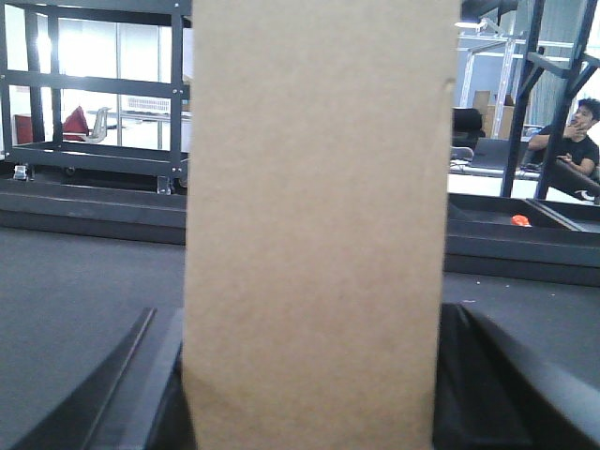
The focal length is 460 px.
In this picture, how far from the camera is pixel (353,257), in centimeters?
About 9.2 centimeters from the camera.
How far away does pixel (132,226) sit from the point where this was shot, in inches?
It's roughly 41.9 inches from the lens.
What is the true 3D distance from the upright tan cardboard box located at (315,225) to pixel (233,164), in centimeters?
roughly 2.0 centimeters
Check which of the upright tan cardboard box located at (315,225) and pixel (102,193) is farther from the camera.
Pixel (102,193) is farther.
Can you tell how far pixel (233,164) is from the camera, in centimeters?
Somewhere near 9.1 centimeters.
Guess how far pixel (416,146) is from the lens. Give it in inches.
3.6 inches from the camera.
